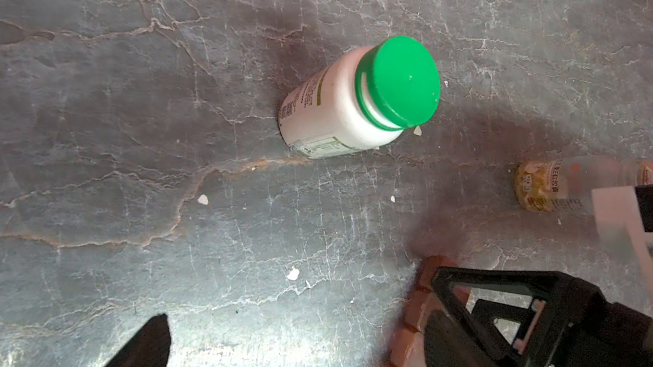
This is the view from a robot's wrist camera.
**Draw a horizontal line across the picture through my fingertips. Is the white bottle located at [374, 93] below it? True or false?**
False.

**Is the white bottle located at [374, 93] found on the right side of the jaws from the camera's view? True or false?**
True.

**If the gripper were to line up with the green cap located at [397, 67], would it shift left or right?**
Right.

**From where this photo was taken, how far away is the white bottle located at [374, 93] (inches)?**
5.8 inches.

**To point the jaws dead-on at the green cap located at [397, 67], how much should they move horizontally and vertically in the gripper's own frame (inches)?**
Right: 1.9 inches / up: 1.9 inches.

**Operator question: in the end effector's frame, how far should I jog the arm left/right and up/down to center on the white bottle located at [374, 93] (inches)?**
Right: 1.4 inches / up: 1.6 inches.

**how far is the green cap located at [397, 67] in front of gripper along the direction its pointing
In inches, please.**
3.4 inches.

